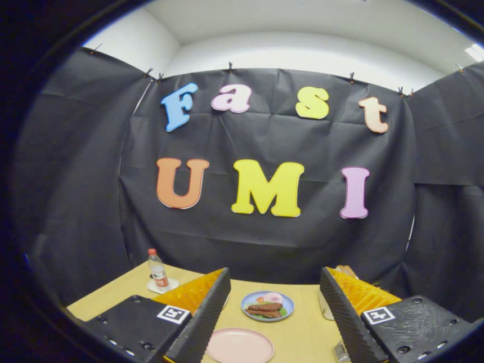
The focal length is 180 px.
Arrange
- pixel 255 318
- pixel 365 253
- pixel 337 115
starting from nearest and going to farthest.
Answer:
pixel 255 318 < pixel 365 253 < pixel 337 115

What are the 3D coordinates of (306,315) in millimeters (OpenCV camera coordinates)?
(200, 572, 460)

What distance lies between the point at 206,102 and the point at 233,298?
1.194 meters

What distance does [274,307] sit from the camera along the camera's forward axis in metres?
0.494

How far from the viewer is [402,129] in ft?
2.460

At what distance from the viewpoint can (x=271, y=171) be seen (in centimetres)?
91.1

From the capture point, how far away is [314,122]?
0.906 metres

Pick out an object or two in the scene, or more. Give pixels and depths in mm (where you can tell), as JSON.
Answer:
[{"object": "pink plate", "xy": [240, 348]}, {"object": "wooden table", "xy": [306, 346]}, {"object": "bottle", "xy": [158, 271], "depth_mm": 572}, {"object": "wire holder", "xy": [341, 352]}]

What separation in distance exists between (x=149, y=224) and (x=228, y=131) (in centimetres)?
76.3

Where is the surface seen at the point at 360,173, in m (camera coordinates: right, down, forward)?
(0.619, -0.055, 0.813)

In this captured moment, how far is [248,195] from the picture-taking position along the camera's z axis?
91.5 centimetres

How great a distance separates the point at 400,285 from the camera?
56.5cm

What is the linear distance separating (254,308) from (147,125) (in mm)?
1286

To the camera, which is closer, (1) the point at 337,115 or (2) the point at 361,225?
(2) the point at 361,225

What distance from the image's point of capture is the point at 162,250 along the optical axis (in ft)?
3.093

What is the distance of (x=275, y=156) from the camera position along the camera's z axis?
91.5 cm

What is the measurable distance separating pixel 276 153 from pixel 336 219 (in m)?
0.499

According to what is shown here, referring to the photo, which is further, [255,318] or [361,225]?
[361,225]
